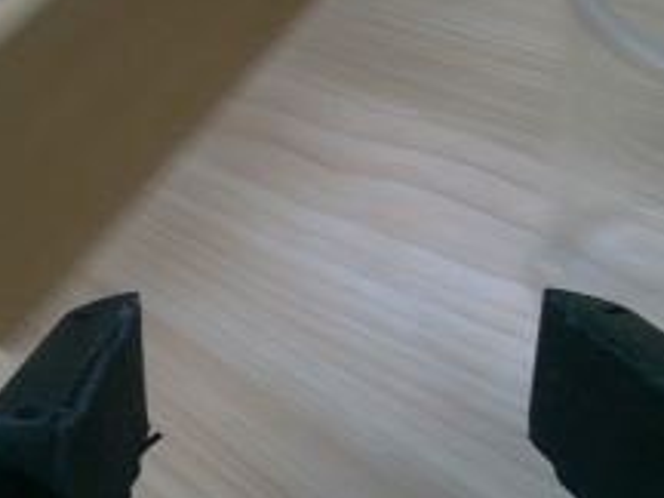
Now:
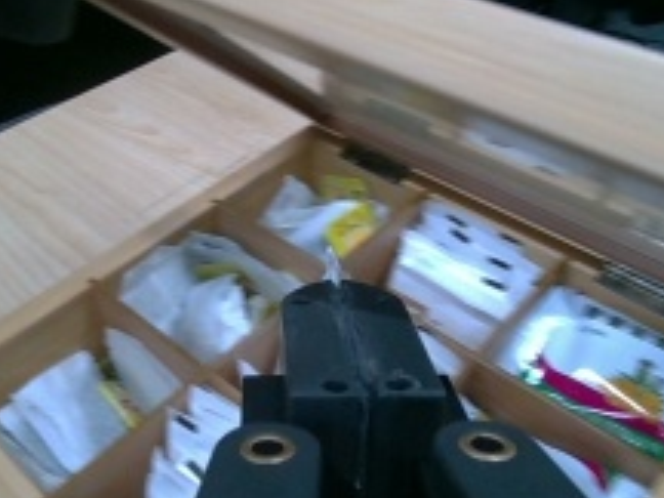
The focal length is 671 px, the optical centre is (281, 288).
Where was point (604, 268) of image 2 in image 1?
out of view
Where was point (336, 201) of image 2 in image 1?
out of view
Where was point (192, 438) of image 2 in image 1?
out of view
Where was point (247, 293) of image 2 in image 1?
out of view
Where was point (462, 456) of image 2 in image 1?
on the gripper
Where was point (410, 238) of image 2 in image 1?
out of view
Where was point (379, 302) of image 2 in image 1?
out of view
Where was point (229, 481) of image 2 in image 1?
on the gripper
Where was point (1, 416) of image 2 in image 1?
out of view
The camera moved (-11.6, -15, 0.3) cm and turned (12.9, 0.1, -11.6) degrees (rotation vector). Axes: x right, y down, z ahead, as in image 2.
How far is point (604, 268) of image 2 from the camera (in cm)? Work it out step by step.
In image 1: out of view, so can't triangulate
Depth ≈ 27.0 cm
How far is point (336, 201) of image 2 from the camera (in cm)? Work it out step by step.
In image 1: out of view, so can't triangulate
Depth ≈ 32.7 cm
